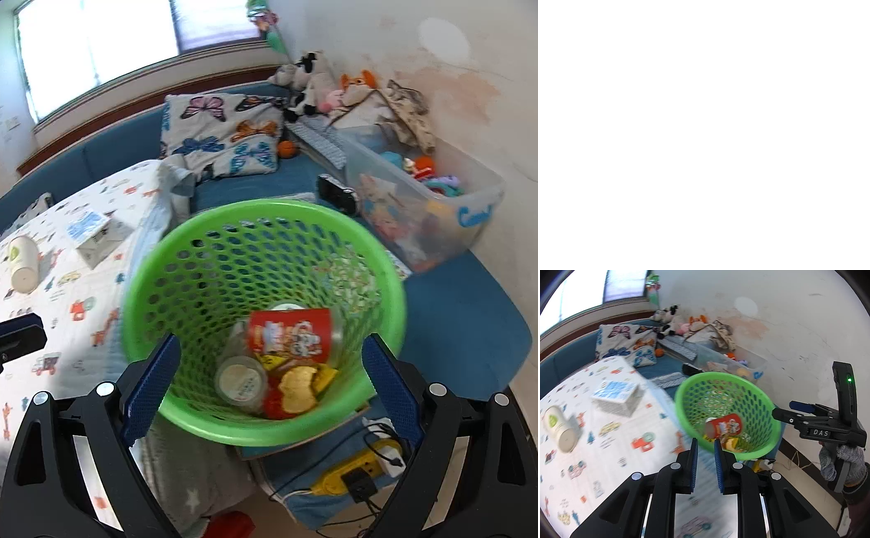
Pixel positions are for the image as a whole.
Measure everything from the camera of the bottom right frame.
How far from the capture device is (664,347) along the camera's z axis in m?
1.09

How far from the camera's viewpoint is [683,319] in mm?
1012

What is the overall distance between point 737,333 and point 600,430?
995mm

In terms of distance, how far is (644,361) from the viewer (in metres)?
0.90

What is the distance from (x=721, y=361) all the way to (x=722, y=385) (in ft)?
1.21

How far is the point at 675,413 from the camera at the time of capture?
9.80 inches

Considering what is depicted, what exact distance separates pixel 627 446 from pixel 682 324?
1.19 meters

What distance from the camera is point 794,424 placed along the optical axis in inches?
5.62

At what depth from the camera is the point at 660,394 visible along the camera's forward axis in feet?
0.93

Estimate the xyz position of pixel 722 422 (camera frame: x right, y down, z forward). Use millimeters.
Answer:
(54, 36, 386)

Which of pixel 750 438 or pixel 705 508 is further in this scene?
pixel 750 438

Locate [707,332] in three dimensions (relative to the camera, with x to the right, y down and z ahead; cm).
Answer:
(2.3, -61.2, 86.7)

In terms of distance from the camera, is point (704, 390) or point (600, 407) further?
point (704, 390)

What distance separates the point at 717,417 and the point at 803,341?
729mm

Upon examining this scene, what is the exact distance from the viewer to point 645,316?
3.621ft

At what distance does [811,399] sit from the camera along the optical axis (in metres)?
0.65

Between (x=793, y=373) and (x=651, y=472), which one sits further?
(x=793, y=373)
